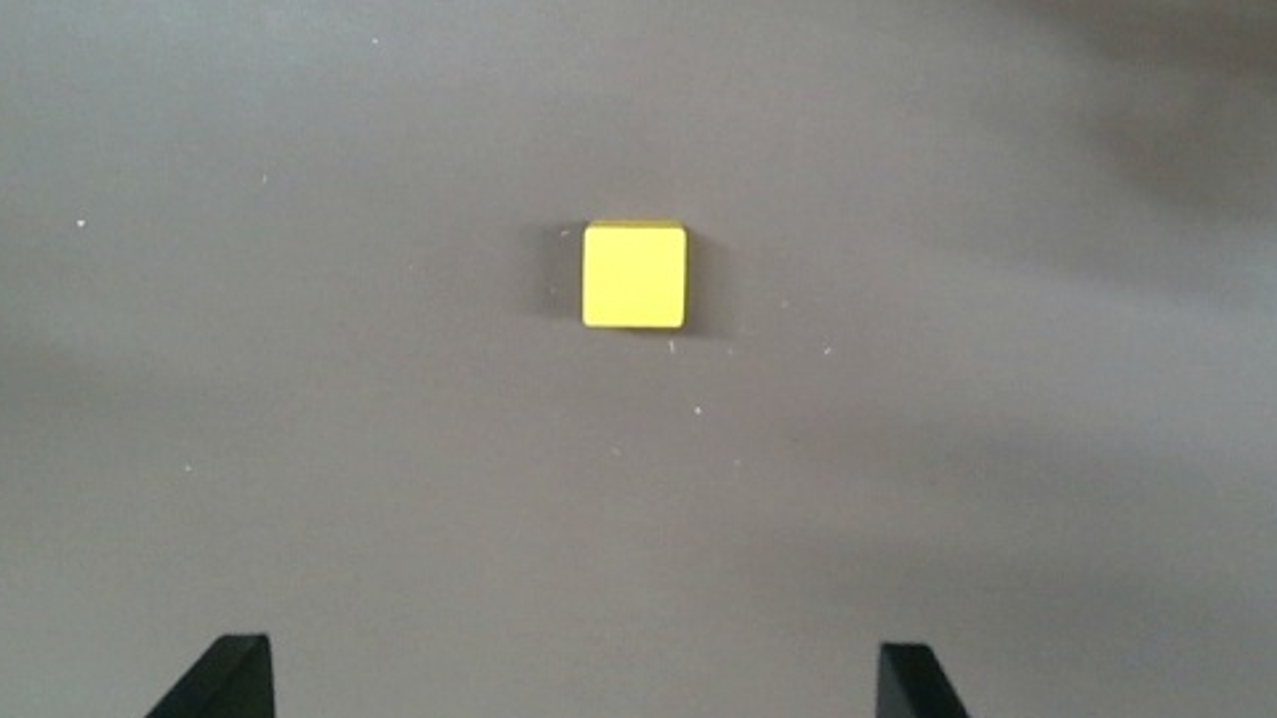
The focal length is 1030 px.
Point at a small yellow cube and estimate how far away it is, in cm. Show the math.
Location: (631, 261)
Opposite edges: (635, 222), (635, 325)
Size in pixels = 325 - 222 = 103 px
True size ≈ 5.2 cm
Depth = focal length × true size / size in pixels = 1030 × 5.2 / 103 = 52.0 cm
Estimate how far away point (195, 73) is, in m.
0.55
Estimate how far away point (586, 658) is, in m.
0.59
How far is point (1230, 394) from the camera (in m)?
0.56
